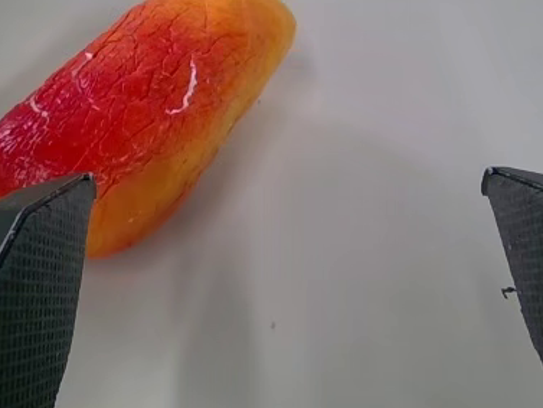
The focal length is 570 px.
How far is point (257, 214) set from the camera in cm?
17.4

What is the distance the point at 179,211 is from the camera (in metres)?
0.168

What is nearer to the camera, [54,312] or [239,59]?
[54,312]

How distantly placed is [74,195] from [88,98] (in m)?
0.063

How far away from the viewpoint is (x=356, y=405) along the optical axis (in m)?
0.150

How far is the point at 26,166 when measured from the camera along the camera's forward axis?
0.135 metres

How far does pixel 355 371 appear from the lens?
0.507 ft

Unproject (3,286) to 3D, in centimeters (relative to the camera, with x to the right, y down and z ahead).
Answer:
(-3.1, 0.9, 6.4)

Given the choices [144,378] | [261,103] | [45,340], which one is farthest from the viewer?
[261,103]

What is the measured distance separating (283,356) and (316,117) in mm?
87

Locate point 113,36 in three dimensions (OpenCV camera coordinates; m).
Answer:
(-0.047, -0.049, 0.162)

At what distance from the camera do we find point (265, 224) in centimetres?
17.3

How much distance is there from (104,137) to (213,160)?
47mm

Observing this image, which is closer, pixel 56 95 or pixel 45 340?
pixel 45 340

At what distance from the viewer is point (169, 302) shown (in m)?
0.153

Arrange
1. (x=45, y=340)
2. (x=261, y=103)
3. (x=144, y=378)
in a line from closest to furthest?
(x=45, y=340)
(x=144, y=378)
(x=261, y=103)

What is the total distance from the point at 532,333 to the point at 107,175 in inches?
3.88

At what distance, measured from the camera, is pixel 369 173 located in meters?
0.192

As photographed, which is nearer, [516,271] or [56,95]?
[516,271]

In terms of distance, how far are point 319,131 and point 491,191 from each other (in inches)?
3.96

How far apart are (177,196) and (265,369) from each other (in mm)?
53

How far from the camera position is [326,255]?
0.565 ft

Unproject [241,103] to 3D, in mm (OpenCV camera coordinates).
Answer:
(-9, -31, 173)
